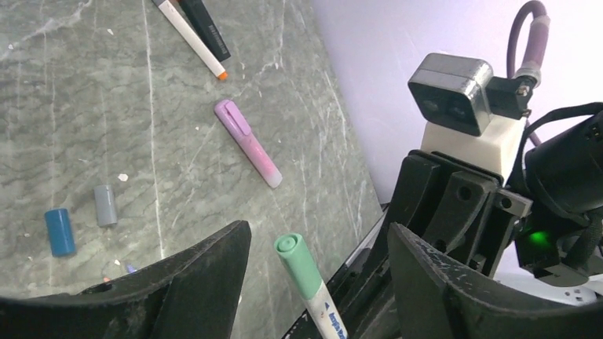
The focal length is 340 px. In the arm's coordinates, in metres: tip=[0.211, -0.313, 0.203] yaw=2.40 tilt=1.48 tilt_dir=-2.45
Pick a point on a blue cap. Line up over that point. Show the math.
Blue cap: at (61, 238)
Spot straight below the gripper: (98, 285)
Offset right in the picture ≈ -0.035 m
Offset up in the picture ≈ 0.022 m
Picture right, in the arm's axes = (cos(yaw), sin(yaw)) = (cos(2.40), sin(2.40)) = (-0.737, 0.675)
Picture up, in the arm's axes = (-sin(yaw), cos(yaw)) = (-0.675, -0.737)
Move = offset right × picture right + offset up × picture up = -0.035 × (-0.737, 0.675) + 0.022 × (-0.675, -0.737) = (0.011, -0.040) m
Target = tip + move = (0.211, -0.313) + (0.011, -0.040) = (0.222, -0.353) m
Distance to move = √(0.011² + (-0.040)²) = 0.041 m
Lined up to begin with (within 0.02 m)? 0.041 ≥ 0.02, so no
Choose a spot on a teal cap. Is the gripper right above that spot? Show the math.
Teal cap: at (292, 250)
Spot straight below the gripper: (98, 285)
Offset right in the picture ≈ -0.016 m (measured parallel to the ground, though from here the point appears right of the landing spot)
Offset up in the picture ≈ -0.013 m (measured parallel to the ground, though from here the point appears above the landing spot)
Picture right, in the arm's axes = (cos(yaw), sin(yaw)) = (cos(2.40), sin(2.40)) = (-0.737, 0.675)
Picture up, in the arm's axes = (-sin(yaw), cos(yaw)) = (-0.675, -0.737)
Move = offset right × picture right + offset up × picture up = -0.016 × (-0.737, 0.675) + (-0.013) × (-0.675, -0.737) = (0.021, -0.001) m
Target = tip + move = (0.211, -0.313) + (0.021, -0.001) = (0.232, -0.314) m
Distance to move = √(0.021² + (-0.001)²) = 0.021 m
Lined up (within 0.02 m)? 0.021 ≥ 0.02, so no
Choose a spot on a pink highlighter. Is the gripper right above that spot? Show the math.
Pink highlighter: at (228, 111)
Spot straight below the gripper: (98, 285)
Offset right in the picture ≈ 0.059 m
Offset up in the picture ≈ 0.201 m
Picture right, in the arm's axes = (cos(yaw), sin(yaw)) = (cos(2.40), sin(2.40)) = (-0.737, 0.675)
Picture up, in the arm's axes = (-sin(yaw), cos(yaw)) = (-0.675, -0.737)
Move = offset right × picture right + offset up × picture up = 0.059 × (-0.737, 0.675) + 0.201 × (-0.675, -0.737) = (-0.179, -0.108) m
Target = tip + move = (0.211, -0.313) + (-0.179, -0.108) = (0.032, -0.421) m
Distance to move = √((-0.179)² + (-0.108)²) = 0.209 m
Lined up (within 0.02 m)? 0.209 ≥ 0.02, so no
